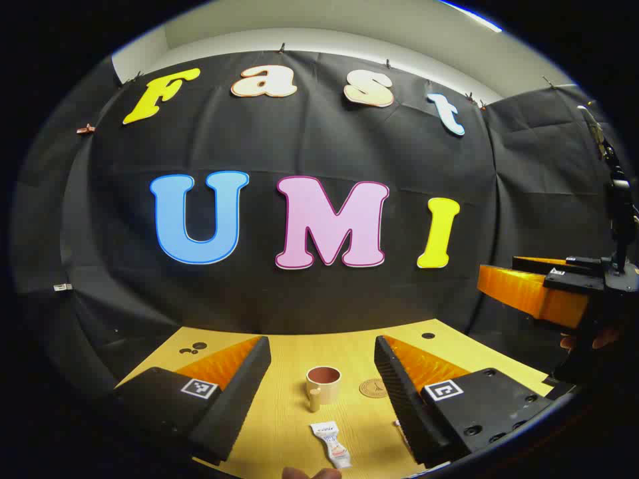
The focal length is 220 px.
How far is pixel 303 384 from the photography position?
0.429 m

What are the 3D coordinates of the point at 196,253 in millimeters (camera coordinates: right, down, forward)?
(-384, 45, 588)

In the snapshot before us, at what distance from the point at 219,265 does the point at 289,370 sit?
418 millimetres

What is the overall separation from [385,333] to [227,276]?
2.014ft

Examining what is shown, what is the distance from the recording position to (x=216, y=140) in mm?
563

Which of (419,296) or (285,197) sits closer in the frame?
(285,197)

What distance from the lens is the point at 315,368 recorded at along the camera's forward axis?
396 mm

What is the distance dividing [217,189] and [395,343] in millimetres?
634

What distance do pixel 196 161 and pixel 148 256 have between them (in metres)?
0.391

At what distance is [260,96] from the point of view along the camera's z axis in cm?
57.2

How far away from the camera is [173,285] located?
595mm

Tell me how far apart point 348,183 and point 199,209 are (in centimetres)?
47.4

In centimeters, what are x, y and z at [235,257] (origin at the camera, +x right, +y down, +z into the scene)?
(-26.2, 6.1, 62.5)

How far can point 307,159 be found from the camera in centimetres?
62.2

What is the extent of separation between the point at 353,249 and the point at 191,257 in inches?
20.51

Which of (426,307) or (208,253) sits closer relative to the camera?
(208,253)

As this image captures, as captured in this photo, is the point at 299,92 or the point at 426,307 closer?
the point at 299,92

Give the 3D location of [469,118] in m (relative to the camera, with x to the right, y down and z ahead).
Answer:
(0.738, -0.696, 0.695)

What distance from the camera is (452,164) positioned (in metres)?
0.694

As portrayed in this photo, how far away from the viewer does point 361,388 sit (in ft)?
1.330

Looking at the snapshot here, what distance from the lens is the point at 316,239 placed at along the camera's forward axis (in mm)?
655
